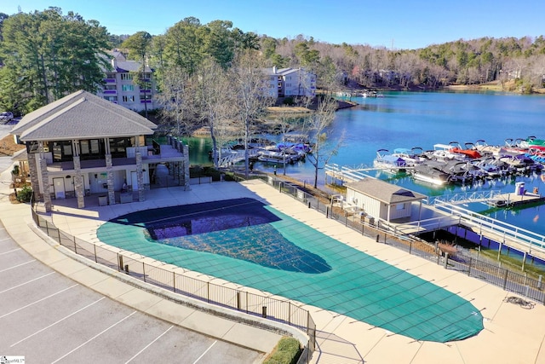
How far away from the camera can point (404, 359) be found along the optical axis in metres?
14.2

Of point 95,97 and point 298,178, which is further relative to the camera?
point 298,178

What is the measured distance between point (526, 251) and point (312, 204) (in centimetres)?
1502

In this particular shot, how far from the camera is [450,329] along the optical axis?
53.1ft

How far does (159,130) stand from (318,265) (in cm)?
5434

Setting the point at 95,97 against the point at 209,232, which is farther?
the point at 95,97

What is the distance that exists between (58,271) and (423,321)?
17.2 m

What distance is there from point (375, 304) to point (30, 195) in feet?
86.4

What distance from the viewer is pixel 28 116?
119 feet

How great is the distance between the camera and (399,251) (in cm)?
2394

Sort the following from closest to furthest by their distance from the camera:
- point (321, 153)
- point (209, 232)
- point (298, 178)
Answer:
point (209, 232), point (298, 178), point (321, 153)

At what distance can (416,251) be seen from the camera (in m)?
24.0

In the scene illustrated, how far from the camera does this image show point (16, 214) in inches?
1102

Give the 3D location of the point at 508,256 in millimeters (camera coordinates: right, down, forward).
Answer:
(16952, 5315, 29281)

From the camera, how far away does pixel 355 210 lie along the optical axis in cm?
3144

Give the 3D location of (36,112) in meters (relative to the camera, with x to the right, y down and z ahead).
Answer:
(-21.08, -6.15, 36.41)

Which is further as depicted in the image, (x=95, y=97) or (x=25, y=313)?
(x=95, y=97)

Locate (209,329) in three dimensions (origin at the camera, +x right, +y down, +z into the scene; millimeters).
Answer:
(-2469, 5732, 15883)

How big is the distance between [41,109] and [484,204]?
4290 centimetres

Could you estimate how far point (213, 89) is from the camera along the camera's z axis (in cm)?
5144

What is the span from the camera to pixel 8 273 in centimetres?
2009

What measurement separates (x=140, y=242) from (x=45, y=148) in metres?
13.5

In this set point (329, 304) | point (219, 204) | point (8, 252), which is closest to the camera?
point (329, 304)
